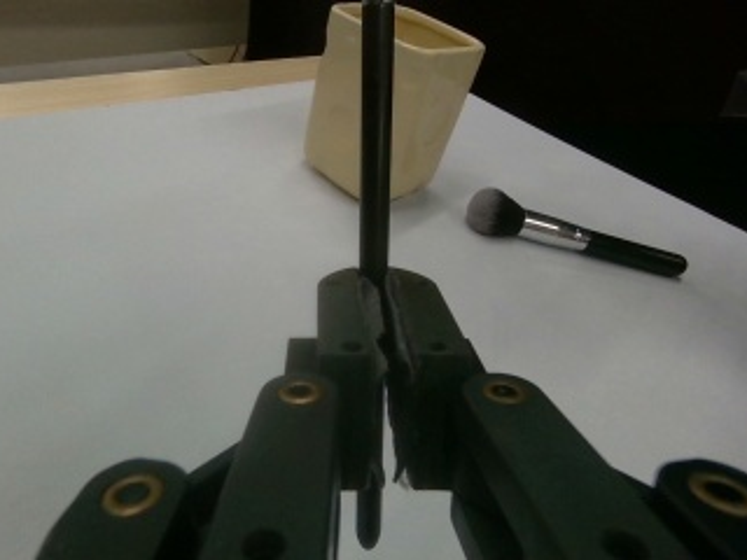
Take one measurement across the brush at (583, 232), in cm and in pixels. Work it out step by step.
True size ~ 15.9 cm
Edge pixels: (470, 207), (679, 255)
Apparent size = sqrt((679 - 470)**2 + (255 - 207)**2) = 214 px
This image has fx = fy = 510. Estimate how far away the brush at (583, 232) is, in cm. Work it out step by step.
Depth = focal length * true size / apparent size = 510 * 15.9 / 214 = 37.9 cm
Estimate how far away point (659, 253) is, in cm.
36.1
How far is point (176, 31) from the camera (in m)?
1.533
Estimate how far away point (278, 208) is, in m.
0.323
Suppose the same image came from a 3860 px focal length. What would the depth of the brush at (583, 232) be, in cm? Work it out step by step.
Depth = focal length * true size / apparent size = 3860 * 15.9 / 214 = 286.8 cm
